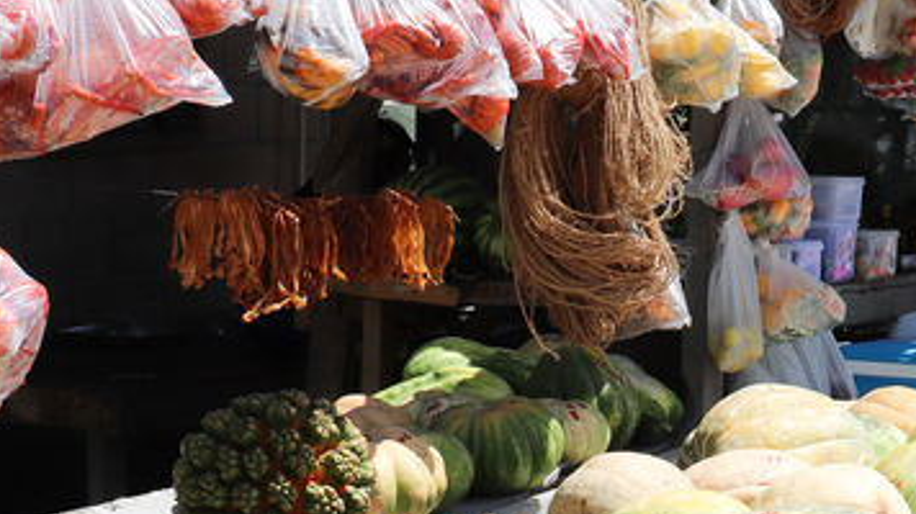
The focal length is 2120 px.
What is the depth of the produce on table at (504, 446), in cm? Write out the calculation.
Endpoints: (443, 427), (564, 428)
True size ≈ 31.4 cm
Apparent size = √((564 − 443)² + (428 − 427)²) = 121 px
Depth = focal length × true size / apparent size = 2120 × 31.4 / 121 = 550.1 cm
